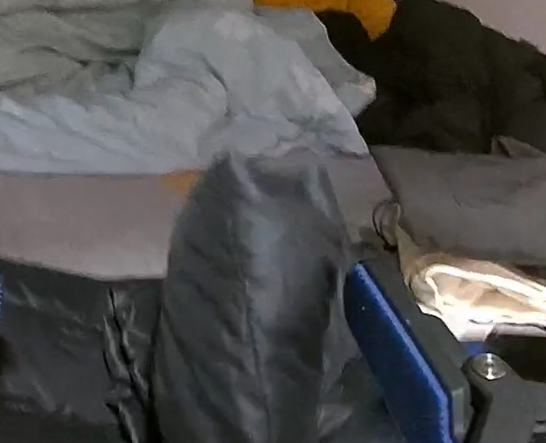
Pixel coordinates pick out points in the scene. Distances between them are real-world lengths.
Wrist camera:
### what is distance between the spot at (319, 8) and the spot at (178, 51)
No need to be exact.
514 mm

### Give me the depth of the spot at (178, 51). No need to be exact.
683 mm

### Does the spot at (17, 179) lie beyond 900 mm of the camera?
no

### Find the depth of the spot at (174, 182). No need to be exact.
578 mm

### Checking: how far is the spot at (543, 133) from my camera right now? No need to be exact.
776 mm

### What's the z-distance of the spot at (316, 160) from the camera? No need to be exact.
772 mm

